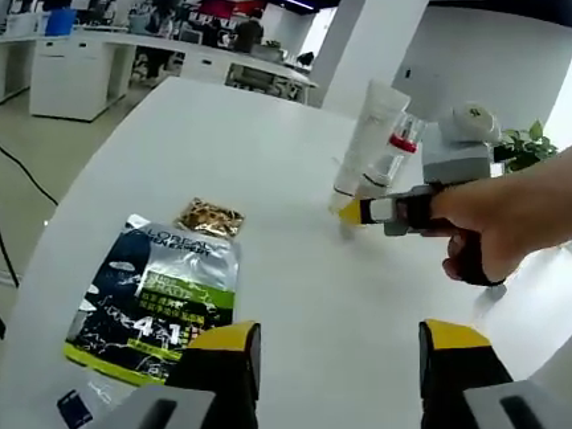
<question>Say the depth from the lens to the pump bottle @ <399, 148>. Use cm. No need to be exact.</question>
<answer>~34 cm</answer>
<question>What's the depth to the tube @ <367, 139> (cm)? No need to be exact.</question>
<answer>~34 cm</answer>
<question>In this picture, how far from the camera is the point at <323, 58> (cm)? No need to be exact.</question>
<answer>~270 cm</answer>
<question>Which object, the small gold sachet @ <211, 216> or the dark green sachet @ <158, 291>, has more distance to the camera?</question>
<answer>the small gold sachet</answer>
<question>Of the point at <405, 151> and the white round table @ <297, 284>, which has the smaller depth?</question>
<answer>the white round table @ <297, 284></answer>
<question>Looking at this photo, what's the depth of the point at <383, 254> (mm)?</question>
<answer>~333 mm</answer>
